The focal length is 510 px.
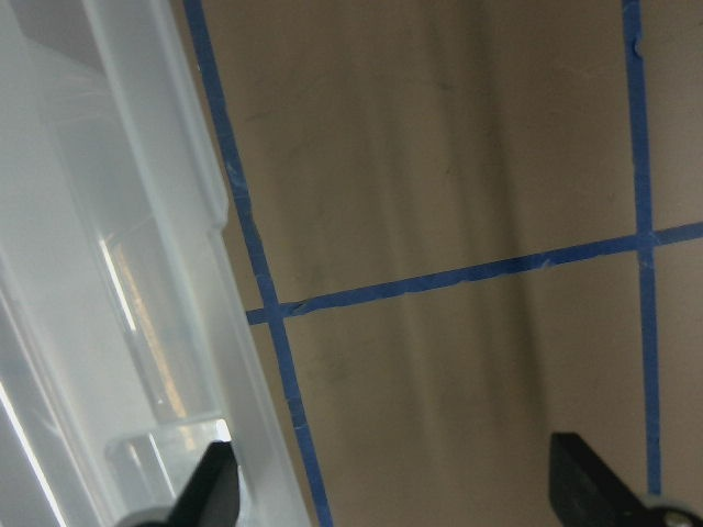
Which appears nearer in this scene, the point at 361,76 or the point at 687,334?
the point at 361,76

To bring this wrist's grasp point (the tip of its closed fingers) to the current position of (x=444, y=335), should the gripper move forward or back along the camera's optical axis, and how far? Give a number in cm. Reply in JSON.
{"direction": "forward", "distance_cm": 17.4}

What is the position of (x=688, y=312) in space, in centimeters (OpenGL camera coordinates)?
(21.8, -3.2, -33.1)

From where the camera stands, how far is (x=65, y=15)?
27.7 cm

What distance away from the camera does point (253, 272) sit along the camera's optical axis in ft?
1.06

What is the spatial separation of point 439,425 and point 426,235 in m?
0.13

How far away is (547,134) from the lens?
30.1 cm

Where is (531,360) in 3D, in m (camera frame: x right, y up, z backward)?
(0.118, -0.065, -0.340)

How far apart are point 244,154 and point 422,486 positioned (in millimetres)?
259

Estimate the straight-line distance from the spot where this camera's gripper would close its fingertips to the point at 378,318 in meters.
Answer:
0.17

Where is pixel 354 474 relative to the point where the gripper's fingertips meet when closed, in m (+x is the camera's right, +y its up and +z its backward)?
(-0.011, -0.092, -0.202)

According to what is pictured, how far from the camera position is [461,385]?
34.4 centimetres

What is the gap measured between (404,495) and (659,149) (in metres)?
0.28

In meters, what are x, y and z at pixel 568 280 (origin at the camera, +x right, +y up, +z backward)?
(0.137, -0.011, -0.325)

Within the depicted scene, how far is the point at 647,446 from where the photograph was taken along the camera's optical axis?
0.36m

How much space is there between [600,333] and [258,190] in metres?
0.24

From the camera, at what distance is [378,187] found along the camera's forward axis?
30.9cm

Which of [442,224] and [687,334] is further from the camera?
[687,334]

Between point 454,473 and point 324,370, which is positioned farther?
point 454,473

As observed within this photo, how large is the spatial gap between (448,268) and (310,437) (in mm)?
151

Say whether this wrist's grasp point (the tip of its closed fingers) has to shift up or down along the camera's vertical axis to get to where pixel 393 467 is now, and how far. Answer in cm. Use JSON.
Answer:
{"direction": "down", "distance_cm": 8.6}

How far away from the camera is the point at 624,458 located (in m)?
0.36

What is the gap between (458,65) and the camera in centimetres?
29.1

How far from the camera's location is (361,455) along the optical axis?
358 millimetres

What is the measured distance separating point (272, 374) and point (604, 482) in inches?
9.90
